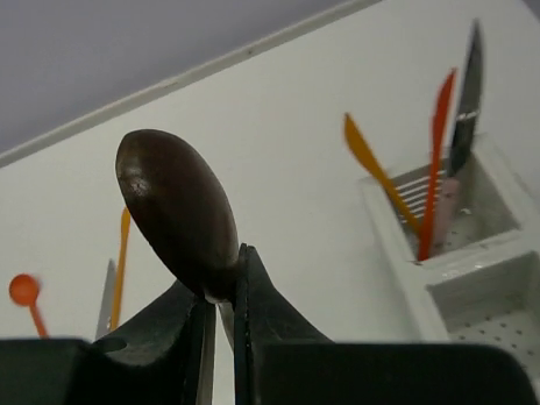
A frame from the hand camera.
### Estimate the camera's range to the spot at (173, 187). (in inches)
3.9 in

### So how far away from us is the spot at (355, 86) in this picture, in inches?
23.2 in

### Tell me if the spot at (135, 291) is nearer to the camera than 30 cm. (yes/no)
No

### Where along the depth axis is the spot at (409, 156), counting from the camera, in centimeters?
52.1 cm

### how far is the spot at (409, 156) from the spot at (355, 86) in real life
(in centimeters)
12.6 cm

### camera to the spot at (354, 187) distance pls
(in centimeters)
52.3 cm

